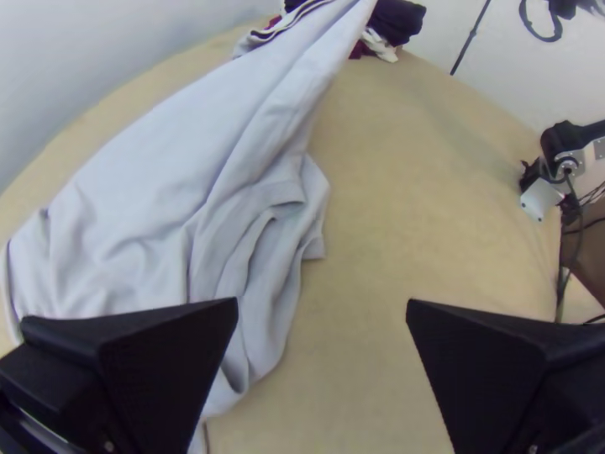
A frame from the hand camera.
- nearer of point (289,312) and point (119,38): point (289,312)
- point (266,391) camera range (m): 0.210
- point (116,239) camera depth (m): 0.259
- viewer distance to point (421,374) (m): 0.228
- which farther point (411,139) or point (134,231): point (411,139)
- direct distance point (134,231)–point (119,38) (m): 0.460
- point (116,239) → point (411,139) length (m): 0.399
